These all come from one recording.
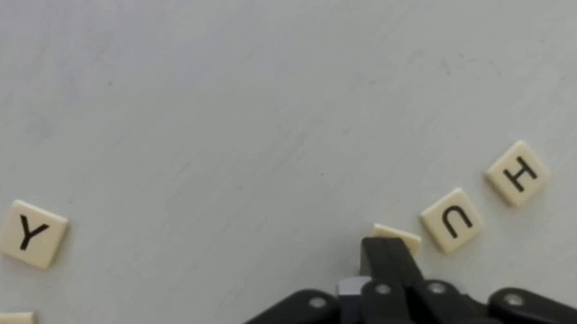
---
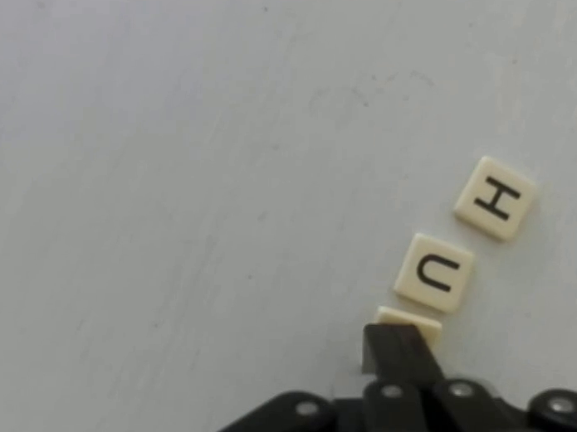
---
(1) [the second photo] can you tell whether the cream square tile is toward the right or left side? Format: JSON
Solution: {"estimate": "right"}
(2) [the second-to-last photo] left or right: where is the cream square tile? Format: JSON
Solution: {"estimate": "left"}
